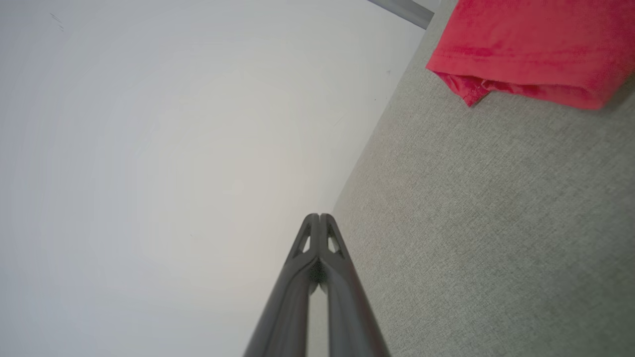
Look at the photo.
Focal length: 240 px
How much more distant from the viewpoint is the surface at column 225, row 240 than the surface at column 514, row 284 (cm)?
63.5
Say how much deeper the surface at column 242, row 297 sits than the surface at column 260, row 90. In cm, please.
28.9
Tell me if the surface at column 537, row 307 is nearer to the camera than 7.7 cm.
no
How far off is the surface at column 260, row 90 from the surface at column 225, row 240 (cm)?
46.5
